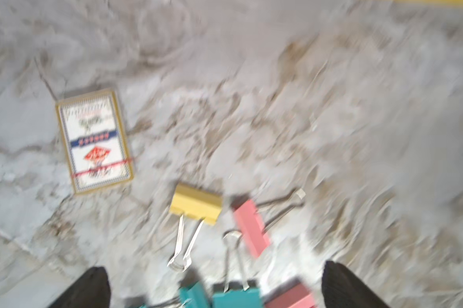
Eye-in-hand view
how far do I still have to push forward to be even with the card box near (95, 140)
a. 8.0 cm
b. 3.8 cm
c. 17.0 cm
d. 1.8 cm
c
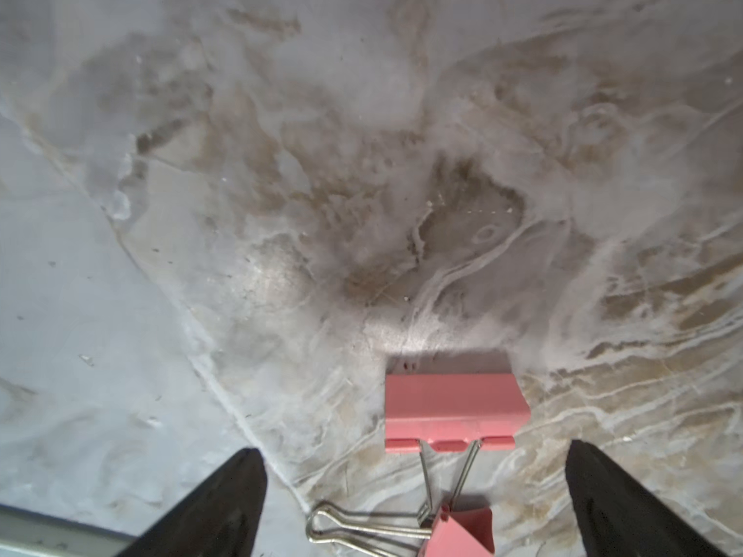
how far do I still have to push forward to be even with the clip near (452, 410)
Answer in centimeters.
2.2 cm
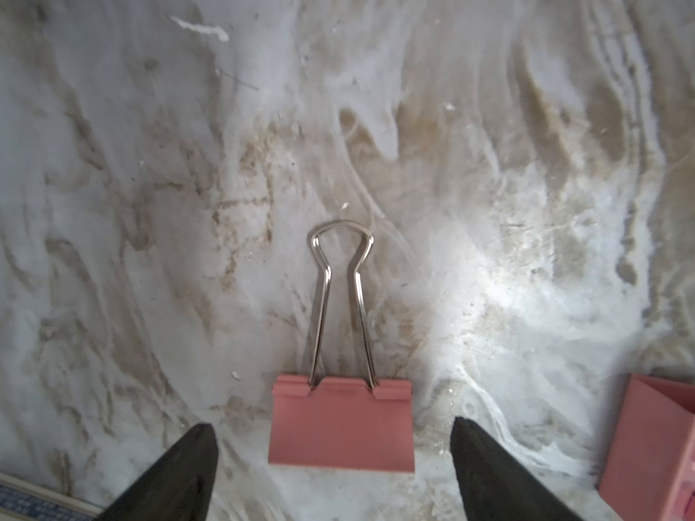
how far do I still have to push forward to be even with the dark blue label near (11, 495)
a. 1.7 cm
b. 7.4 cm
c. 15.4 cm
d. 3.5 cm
a
